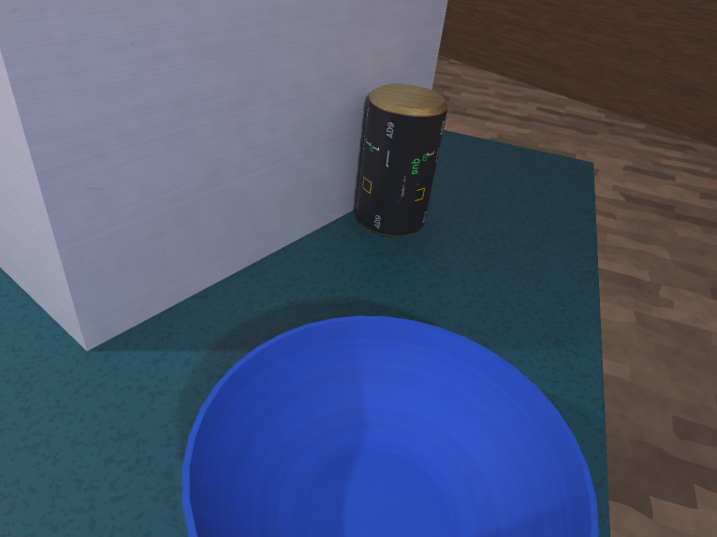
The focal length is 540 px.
estimated depth of the surface at (284, 239): 467 millimeters
greater camera distance (the can located at (400, 158), the surface at (256, 54)): the can located at (400, 158)
dist the surface at (568, 418) to the can located at (400, 158): 235 millimeters
depth reading for the surface at (270, 341): 298 millimeters
the surface at (568, 418) distance to camera: 350 millimeters
depth of the surface at (383, 403): 325 millimeters
depth reading for the surface at (182, 312): 393 millimeters
